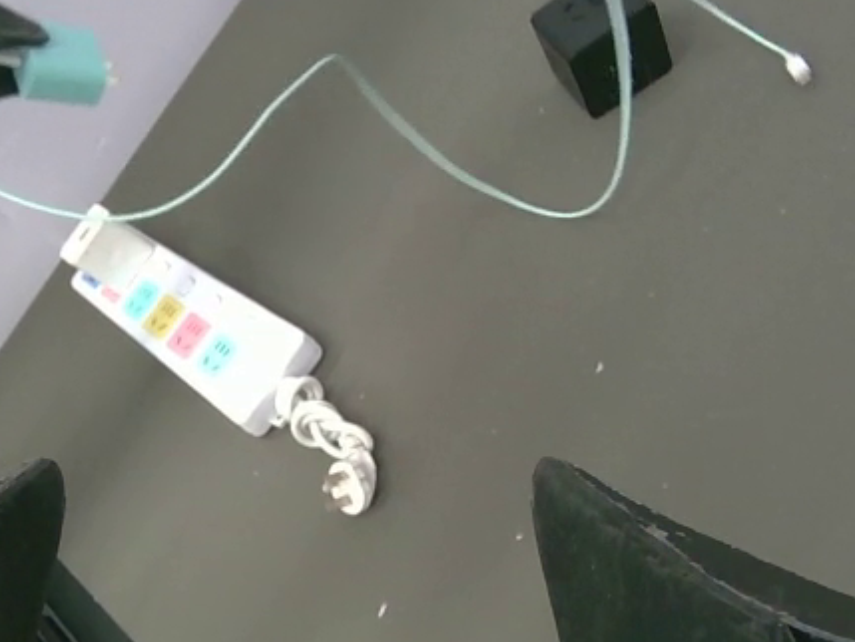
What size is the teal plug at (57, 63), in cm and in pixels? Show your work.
Actual size ≈ 4.8 cm
Opposite edges: (20, 58), (109, 70)
Size in the image = √((109 - 20)² + (70 - 58)²) = 90 px
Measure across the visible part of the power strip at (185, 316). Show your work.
Actual size ≈ 7.7 cm
Opposite edges: (156, 358), (212, 278)
Size in the image = √((212 - 156)² + (358 - 278)²) = 98 px
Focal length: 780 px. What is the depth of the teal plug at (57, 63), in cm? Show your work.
Depth = focal length × actual size / size in the image = 780 × 4.8 / 90 = 41.6 cm
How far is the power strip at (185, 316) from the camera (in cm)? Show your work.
Depth = focal length × actual size / size in the image = 780 × 7.7 / 98 = 61.3 cm
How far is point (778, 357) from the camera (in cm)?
39.3
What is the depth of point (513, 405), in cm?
46.3
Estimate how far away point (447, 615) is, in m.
0.43
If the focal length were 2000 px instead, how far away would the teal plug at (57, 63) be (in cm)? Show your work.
Depth = focal length × actual size / size in the image = 2000 × 4.8 / 90 = 106.7 cm
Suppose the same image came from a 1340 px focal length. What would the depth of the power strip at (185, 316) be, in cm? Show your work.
Depth = focal length × actual size / size in the image = 1340 × 7.7 / 98 = 105.3 cm
